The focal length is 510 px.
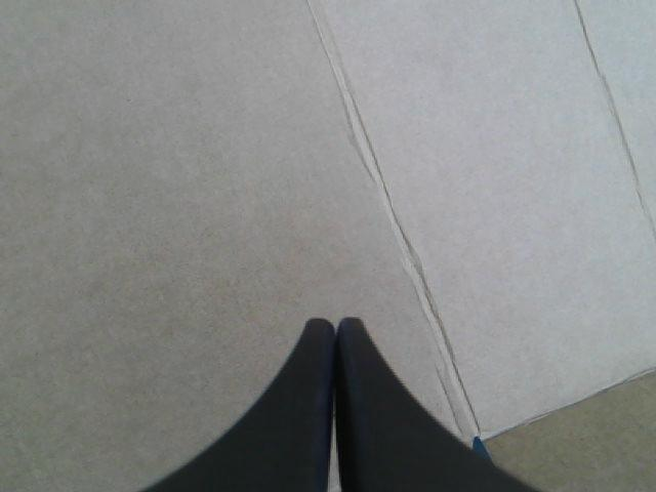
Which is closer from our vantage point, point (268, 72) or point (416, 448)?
point (416, 448)

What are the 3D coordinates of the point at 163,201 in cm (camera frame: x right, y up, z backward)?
(-6.7, 0.9, -21.0)

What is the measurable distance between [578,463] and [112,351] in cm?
19.2

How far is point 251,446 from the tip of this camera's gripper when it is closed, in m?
0.054

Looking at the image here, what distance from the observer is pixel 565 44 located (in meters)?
0.207

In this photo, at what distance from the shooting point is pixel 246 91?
20.7 centimetres

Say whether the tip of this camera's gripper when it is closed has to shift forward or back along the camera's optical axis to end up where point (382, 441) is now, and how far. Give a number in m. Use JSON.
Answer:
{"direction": "back", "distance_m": 0.051}

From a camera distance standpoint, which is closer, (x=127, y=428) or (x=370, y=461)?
(x=370, y=461)

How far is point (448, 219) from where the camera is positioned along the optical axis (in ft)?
0.697

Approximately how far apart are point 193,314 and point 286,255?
4.6 centimetres

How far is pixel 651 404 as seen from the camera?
0.206m

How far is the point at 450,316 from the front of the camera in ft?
0.708

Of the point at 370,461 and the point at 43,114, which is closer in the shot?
the point at 370,461

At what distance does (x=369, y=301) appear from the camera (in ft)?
0.705

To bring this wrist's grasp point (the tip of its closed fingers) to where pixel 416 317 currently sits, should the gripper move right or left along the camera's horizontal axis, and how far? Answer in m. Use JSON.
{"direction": "right", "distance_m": 0.037}

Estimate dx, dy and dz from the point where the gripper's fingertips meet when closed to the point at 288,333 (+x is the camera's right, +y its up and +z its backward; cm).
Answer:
(-1.8, -1.5, -9.3)

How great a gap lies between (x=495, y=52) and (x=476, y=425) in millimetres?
158

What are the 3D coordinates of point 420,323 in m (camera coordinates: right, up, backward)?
(0.040, -0.043, -0.216)

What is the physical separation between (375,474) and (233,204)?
0.160m

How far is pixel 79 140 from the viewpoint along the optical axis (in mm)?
207

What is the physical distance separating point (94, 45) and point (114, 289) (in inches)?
3.90

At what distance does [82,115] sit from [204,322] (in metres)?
0.098

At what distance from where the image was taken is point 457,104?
0.684 ft

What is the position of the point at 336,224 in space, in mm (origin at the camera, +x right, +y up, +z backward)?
(4, -1, -212)

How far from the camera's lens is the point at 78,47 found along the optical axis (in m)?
0.204
